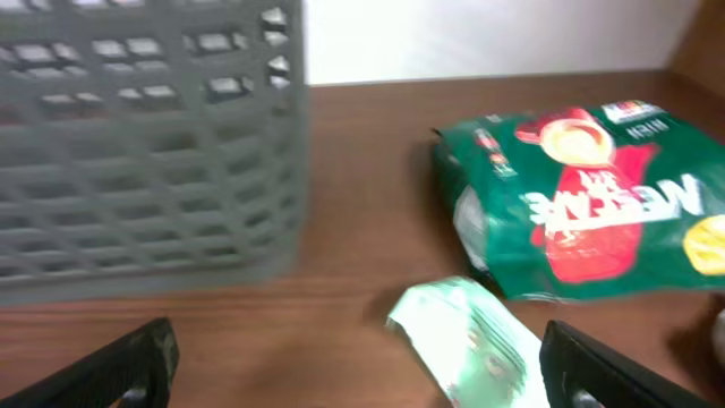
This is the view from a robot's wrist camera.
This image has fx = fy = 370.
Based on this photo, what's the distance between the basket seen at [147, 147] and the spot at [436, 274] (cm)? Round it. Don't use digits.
twenty-two centimetres
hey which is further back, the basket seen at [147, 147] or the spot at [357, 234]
the spot at [357, 234]
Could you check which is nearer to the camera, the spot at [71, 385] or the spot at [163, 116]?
the spot at [71, 385]
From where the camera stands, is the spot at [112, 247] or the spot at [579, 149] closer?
the spot at [112, 247]
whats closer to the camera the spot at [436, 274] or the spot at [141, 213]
the spot at [141, 213]
